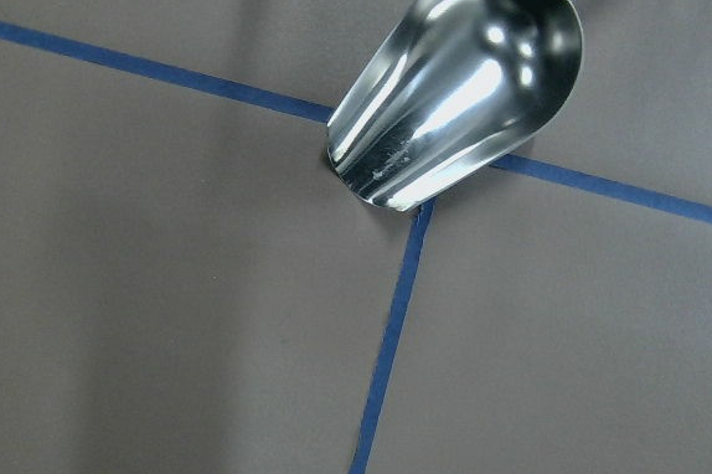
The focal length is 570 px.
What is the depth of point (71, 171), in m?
0.344
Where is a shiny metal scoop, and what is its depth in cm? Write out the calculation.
Position in the image: (476, 67)
Endpoints: (416, 1), (541, 127)
Size in the image = √((541 − 416)² + (127 − 1)²) = 177 px
Physical size ≈ 9.7 cm
Distance = focal length × physical size ÷ size in the image = 570 × 9.7 ÷ 177 = 31.2 cm
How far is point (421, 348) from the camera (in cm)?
35.4
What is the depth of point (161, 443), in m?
0.351
